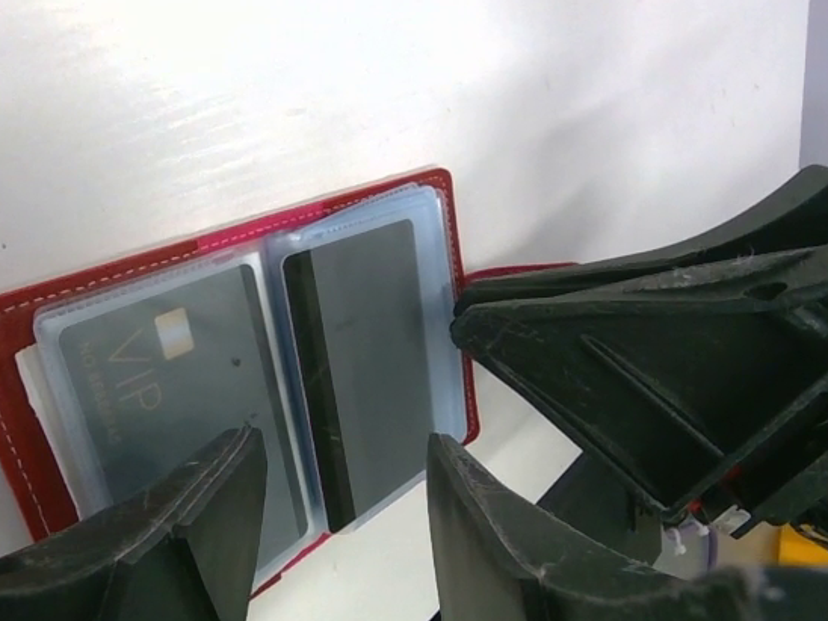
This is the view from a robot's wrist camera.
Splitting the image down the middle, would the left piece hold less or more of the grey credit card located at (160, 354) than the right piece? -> more
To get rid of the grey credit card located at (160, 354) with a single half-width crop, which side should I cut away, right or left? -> left
